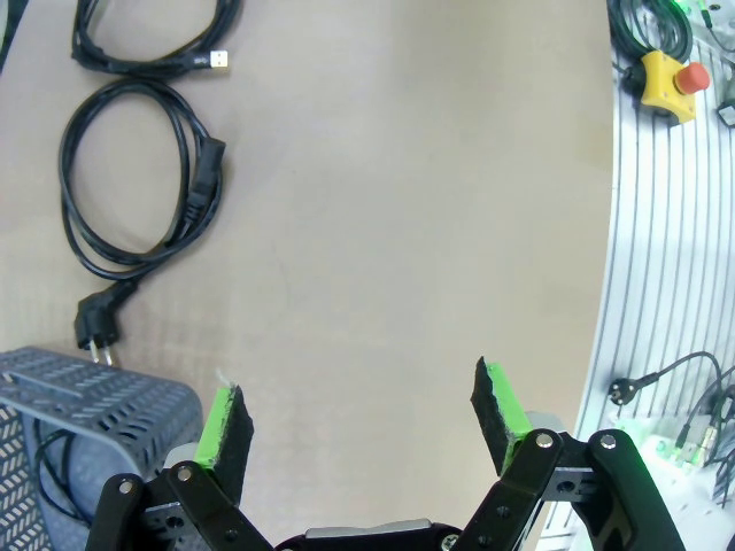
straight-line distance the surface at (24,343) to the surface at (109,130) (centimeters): 21.2
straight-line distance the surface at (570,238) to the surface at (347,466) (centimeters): 25.2
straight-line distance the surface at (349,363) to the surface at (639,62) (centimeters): 53.1
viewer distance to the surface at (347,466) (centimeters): 30.8
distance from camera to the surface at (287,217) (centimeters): 29.3
